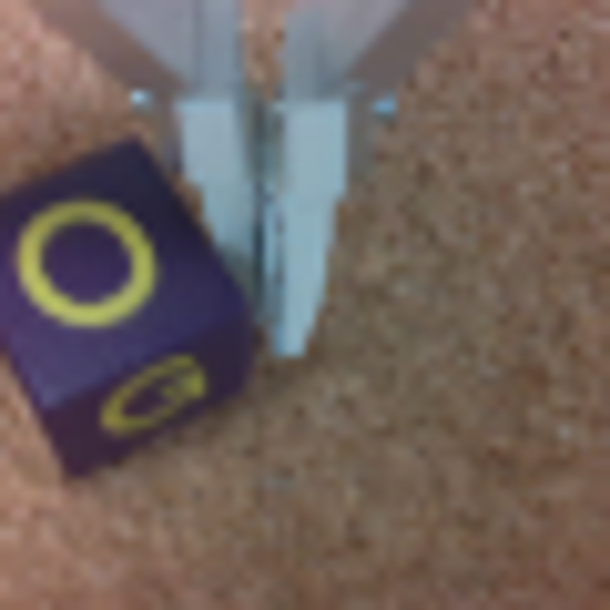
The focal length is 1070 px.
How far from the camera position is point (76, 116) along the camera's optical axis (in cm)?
20.8

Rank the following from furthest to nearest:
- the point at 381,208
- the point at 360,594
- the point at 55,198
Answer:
1. the point at 381,208
2. the point at 360,594
3. the point at 55,198

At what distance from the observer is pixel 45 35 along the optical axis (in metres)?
0.216

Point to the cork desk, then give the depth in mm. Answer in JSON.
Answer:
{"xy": [503, 523], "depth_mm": 180}

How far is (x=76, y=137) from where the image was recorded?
206mm

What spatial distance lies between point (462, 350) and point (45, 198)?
0.264 feet

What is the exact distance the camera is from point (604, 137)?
21.4 centimetres

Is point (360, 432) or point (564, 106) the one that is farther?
point (564, 106)

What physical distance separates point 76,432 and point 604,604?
89 mm

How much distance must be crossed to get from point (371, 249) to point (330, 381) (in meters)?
0.028

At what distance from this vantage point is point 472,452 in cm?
18.5

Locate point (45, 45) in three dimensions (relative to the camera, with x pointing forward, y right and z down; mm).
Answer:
(215, -52, -52)

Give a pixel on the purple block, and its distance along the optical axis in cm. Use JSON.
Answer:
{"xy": [106, 320], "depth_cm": 14.5}

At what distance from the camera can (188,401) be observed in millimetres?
170

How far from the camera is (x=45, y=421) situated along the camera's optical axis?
146 mm

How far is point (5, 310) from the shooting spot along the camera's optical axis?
145 millimetres

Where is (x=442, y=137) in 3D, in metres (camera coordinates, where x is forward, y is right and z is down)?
(0.212, 0.027, -0.033)

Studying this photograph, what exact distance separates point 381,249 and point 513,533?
0.057 meters

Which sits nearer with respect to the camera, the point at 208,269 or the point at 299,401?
the point at 208,269
